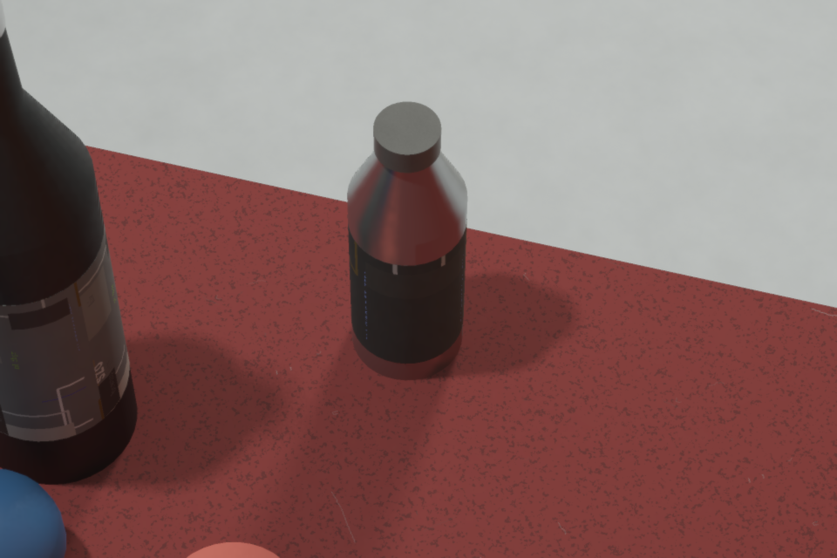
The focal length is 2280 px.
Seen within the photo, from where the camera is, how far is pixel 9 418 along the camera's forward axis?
1039 millimetres

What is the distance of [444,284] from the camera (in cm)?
106.2

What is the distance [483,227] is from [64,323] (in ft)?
3.515

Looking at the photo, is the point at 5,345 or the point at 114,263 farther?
the point at 114,263

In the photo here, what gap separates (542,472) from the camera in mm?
1089

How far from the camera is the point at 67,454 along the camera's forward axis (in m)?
1.064

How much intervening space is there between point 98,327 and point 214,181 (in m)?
0.199

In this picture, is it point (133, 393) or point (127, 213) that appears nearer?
point (133, 393)

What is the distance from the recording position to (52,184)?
0.929m

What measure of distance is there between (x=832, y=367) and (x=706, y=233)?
91.1 cm

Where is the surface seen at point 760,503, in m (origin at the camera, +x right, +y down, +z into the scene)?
(0.162, 0.106, 1.080)

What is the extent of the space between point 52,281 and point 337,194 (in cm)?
110.1

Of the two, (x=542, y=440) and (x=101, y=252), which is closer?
(x=101, y=252)

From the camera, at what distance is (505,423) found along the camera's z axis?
1105mm

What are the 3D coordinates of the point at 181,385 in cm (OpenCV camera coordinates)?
(-11.6, 5.2, 111.6)

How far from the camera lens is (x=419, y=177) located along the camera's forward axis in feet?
3.315

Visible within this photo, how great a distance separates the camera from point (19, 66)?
2138mm
